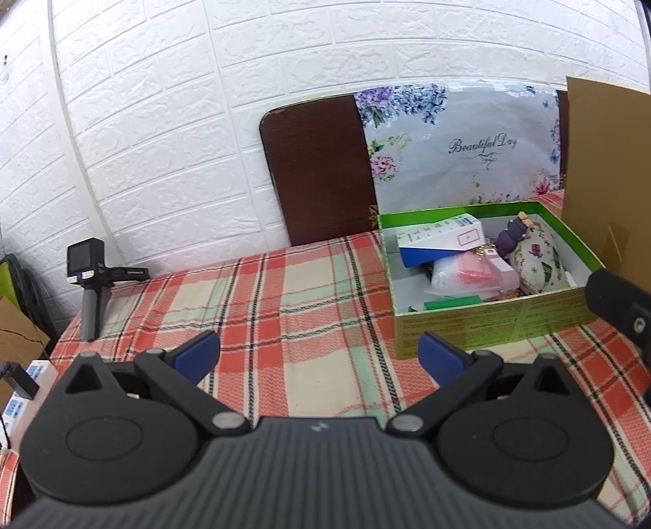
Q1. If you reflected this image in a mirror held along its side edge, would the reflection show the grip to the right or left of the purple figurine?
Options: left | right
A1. right

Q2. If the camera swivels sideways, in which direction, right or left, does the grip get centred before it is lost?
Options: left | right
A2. left

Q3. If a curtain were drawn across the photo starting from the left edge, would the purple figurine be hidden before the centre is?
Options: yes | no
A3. no

